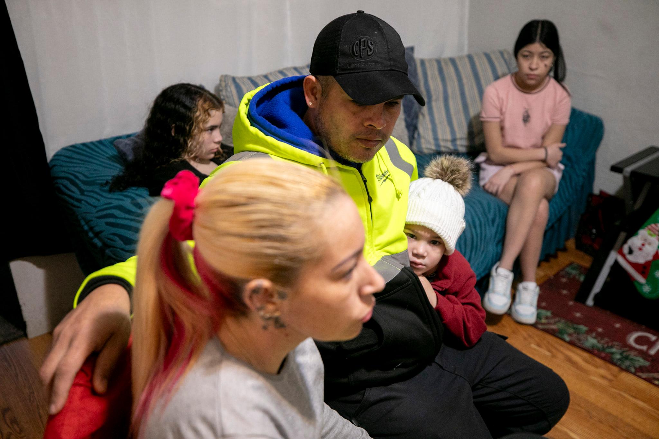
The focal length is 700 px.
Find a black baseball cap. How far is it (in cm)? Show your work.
Pixel: (363, 59)
Edge pixels: (322, 29), (425, 103)
Apparent size = √((425 − 322)² + (103 − 29)²) = 127 px
True size ≈ 22.4 cm
Depth = focal length × true size / apparent size = 700 × 22.4 / 127 = 123.5 cm
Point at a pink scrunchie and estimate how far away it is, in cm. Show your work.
Pixel: (182, 203)
Edge pixels: (180, 240), (182, 170)
Apparent size = √((182 − 180)² + (240 − 170)²) = 70 px
True size ≈ 8.9 cm
Depth = focal length × true size / apparent size = 700 × 8.9 / 70 = 89.0 cm
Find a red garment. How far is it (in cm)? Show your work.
Pixel: (459, 299)
Edge pixels: (447, 255), (470, 346)
Apparent size = √((470 − 447)² + (346 − 255)²) = 94 px
True size ≈ 19.5 cm
Depth = focal length × true size / apparent size = 700 × 19.5 / 94 = 145.2 cm
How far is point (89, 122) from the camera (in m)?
1.965
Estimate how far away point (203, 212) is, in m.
0.882
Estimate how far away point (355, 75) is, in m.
1.224
